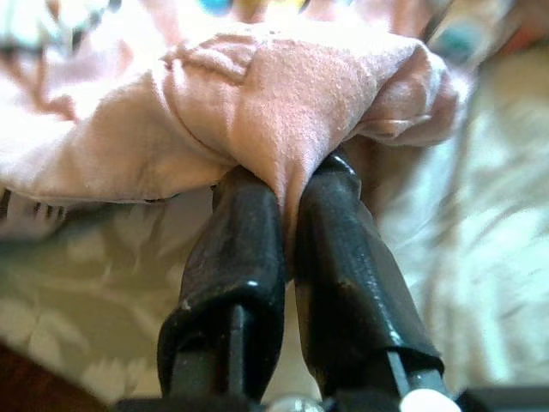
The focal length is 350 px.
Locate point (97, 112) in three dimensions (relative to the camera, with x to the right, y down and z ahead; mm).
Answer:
(-56, -29, 109)

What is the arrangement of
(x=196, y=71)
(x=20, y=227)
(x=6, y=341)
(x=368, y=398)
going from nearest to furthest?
(x=368, y=398) < (x=196, y=71) < (x=20, y=227) < (x=6, y=341)

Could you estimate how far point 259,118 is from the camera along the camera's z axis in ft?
0.245

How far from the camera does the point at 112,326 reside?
0.211 m

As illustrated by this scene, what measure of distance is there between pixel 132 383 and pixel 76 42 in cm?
21.4

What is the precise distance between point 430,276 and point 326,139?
0.538ft

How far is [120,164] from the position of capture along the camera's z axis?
11.1cm

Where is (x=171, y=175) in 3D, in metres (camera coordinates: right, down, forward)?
(-0.031, -0.008, 0.106)

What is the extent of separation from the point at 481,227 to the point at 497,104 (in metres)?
0.106

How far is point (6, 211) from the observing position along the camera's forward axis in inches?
7.13

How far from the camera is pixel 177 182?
106mm

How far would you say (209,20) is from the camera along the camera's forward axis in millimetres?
241

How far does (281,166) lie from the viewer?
0.229 feet

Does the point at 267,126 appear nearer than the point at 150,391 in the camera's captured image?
Yes

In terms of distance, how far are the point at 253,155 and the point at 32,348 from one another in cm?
24.9

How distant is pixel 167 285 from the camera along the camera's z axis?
0.675 feet

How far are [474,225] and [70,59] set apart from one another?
275mm

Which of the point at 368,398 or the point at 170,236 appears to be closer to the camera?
the point at 368,398

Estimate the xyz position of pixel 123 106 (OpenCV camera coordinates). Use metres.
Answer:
(-0.044, -0.028, 0.100)

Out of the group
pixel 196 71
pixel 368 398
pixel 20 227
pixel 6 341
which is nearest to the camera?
pixel 368 398

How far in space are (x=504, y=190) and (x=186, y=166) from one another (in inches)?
8.91

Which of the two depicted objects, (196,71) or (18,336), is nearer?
(196,71)

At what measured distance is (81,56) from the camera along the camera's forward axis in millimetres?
210
